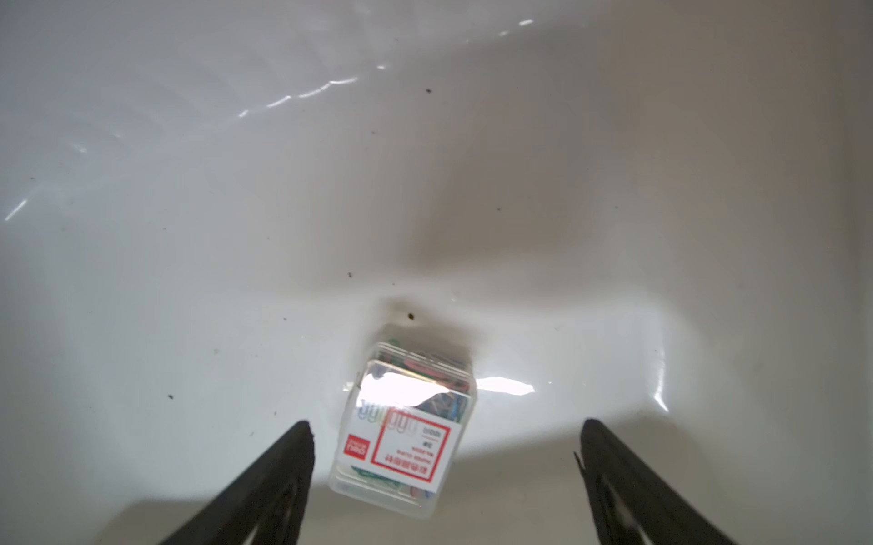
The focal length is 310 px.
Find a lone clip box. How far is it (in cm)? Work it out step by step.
Location: (407, 424)
Opposite edges: (345, 409), (457, 446)
Size in pixels = √((457 - 345)² + (446 - 409)²) = 118 px
Real size ≈ 5.3 cm
Depth = focal length × real size / size in pixels = 310 × 5.3 / 118 = 13.9 cm
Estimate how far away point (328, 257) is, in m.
0.15
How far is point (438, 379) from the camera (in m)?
0.14
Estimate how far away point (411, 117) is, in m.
0.14
